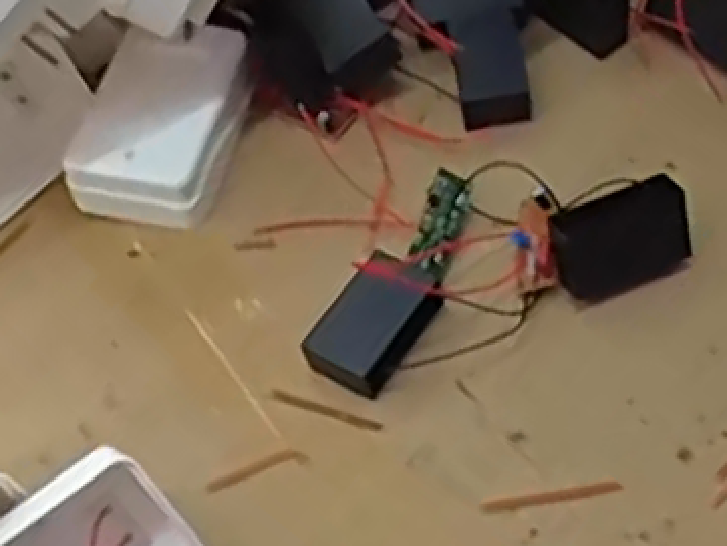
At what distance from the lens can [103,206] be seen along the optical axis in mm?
480

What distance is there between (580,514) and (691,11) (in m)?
0.21

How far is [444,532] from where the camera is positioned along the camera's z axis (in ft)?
1.25

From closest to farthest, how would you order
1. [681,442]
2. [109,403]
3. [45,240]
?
[681,442], [109,403], [45,240]

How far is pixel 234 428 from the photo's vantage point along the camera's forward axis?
16.58 inches

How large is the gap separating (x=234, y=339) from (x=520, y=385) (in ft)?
0.37

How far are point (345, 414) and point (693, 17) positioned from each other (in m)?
0.21

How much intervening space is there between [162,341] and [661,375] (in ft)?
0.62

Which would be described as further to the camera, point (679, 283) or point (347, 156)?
point (347, 156)

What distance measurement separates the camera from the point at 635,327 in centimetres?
41.5

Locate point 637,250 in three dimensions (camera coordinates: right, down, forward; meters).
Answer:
(0.102, -0.009, 0.419)

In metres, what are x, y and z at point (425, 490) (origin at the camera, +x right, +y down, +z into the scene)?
(0.021, 0.075, 0.391)

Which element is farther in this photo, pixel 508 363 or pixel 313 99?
pixel 313 99

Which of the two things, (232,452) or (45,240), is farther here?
(45,240)

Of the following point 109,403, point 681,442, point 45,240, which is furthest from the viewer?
point 45,240

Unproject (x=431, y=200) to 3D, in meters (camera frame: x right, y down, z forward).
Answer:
(0.027, -0.028, 0.445)

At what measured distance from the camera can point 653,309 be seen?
41.7 cm

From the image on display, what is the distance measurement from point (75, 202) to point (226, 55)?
8.5 cm

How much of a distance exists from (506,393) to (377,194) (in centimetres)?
10.3

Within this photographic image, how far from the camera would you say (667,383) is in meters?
0.40

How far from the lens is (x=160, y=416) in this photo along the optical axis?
16.96 inches

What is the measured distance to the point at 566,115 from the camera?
0.51 m

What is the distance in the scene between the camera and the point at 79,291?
1.542 ft
